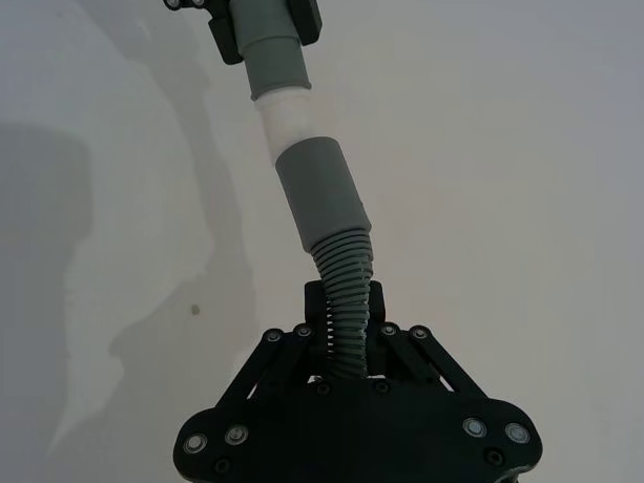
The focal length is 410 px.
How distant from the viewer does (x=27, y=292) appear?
15.7 cm

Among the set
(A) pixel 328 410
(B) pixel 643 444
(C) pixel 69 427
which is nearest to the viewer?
(A) pixel 328 410

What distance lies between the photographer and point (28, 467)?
0.147 metres

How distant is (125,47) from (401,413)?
221 mm

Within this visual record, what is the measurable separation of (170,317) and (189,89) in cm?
13.3

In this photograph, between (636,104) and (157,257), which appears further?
(636,104)

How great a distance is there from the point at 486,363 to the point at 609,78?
278 mm

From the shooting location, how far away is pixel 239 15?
153 millimetres

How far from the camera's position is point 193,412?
197mm

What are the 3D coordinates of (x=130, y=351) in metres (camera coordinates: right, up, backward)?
(-0.085, -0.049, -0.182)

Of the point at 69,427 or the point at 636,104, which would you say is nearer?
the point at 69,427

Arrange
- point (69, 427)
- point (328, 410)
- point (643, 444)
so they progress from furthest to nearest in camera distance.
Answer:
1. point (643, 444)
2. point (69, 427)
3. point (328, 410)

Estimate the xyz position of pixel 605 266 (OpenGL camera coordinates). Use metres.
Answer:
(0.248, -0.022, -0.354)

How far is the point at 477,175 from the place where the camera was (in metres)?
0.369

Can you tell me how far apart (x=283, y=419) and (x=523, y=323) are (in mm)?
311

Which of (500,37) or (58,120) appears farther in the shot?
(500,37)

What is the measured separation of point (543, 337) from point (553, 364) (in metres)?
0.024

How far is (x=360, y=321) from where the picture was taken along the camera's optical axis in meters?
0.157

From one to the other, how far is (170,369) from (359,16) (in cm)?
33.8

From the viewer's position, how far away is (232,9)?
15.4 centimetres

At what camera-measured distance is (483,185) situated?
36.7 cm

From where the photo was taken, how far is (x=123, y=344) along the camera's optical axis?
0.180m

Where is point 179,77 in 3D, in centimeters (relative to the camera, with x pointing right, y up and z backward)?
(-8.3, 9.5, -23.9)
